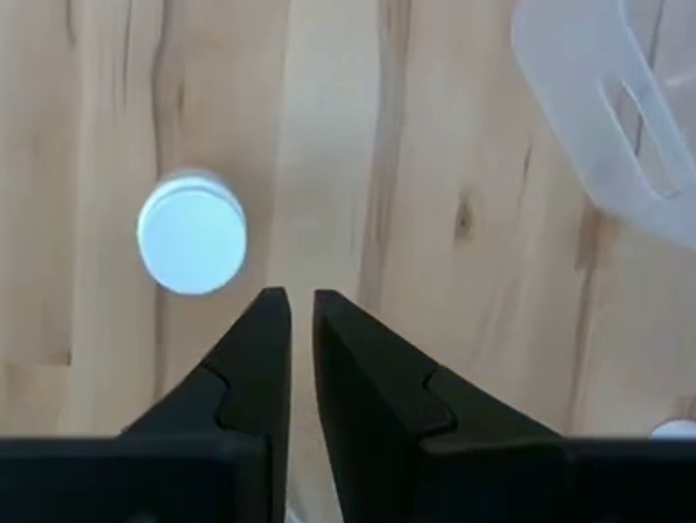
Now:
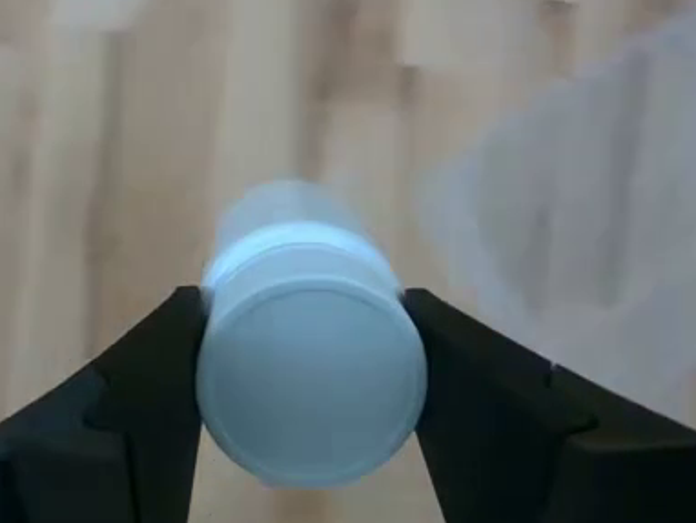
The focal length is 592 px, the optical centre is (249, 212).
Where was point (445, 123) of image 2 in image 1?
out of view
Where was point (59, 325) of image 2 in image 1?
[124, 191]
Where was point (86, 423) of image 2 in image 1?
on the gripper
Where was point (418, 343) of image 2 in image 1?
on the gripper
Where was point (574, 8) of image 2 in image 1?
out of view
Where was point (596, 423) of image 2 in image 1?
on the gripper
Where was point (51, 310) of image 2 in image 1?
[115, 175]
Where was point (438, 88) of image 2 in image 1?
out of view
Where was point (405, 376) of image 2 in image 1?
moved
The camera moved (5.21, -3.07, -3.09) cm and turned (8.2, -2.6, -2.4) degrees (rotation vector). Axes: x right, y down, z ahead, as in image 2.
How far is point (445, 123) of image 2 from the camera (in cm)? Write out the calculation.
Same point in image 1: out of view, so can't triangulate
Estimated depth ≈ 30.8 cm
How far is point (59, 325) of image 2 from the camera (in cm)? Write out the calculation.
Same point in image 1: (124, 191)
Lens distortion: small
Without the rotation = (124, 191) rotated by (-8.2, 2.6, 2.4) degrees = (151, 271)
Shift in x = 151 − 59 = 92 px
Pixels from centre = 151 − 249 = -98 px
Depth = (focal length × move right − pixels from centre × move ahead) / shift = (592 × 5.21 − (-98) × (-3.09)) / 92 = (3084.32 − 302.82) / 92 = 2781.5 / 92 = 30.2 cm
